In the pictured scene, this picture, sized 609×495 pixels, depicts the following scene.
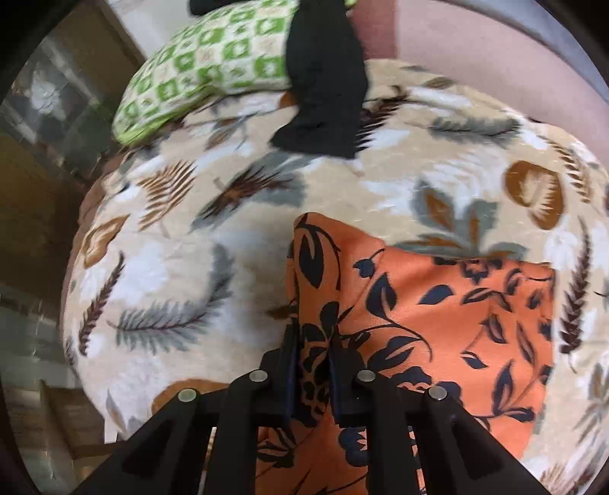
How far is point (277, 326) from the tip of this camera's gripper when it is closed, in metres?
0.083

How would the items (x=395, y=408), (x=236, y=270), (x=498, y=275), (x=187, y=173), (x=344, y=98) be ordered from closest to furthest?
(x=395, y=408) → (x=498, y=275) → (x=236, y=270) → (x=344, y=98) → (x=187, y=173)

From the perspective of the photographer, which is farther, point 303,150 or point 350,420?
point 303,150

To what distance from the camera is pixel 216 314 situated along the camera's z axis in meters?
0.210

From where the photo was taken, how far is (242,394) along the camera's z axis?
6.6cm

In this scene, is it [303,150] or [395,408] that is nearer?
[395,408]

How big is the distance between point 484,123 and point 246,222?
377mm

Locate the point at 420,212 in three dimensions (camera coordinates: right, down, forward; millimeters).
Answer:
(120, -59, 225)

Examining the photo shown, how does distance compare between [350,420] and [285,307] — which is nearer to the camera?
[350,420]

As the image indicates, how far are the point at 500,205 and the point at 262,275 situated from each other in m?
0.288

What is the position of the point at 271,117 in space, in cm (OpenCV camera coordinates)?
(-5.5, -22.8, 30.0)

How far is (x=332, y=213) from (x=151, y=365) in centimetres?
27.2

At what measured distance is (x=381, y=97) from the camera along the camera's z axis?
273 mm

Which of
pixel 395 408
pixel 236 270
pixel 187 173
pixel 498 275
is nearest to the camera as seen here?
pixel 395 408

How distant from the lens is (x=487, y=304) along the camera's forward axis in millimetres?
137

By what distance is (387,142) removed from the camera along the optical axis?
0.857 ft

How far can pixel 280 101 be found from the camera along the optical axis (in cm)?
30.1

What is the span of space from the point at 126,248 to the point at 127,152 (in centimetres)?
26.5

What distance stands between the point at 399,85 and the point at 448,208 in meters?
0.220

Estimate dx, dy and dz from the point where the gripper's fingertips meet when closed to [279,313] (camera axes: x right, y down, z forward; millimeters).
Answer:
(-27, 5, 79)

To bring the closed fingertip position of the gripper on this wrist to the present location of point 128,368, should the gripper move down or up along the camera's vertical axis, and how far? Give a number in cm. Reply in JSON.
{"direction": "down", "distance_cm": 9.5}

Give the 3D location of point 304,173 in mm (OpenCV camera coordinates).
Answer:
(-4, -107, 252)

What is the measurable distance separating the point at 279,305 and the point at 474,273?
0.168 meters

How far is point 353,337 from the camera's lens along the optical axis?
5.72 inches

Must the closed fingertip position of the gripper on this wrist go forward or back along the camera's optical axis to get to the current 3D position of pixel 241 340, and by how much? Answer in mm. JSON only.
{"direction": "forward", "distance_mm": 72}

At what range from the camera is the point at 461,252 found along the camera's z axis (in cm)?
20.3

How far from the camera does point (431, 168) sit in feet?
0.784
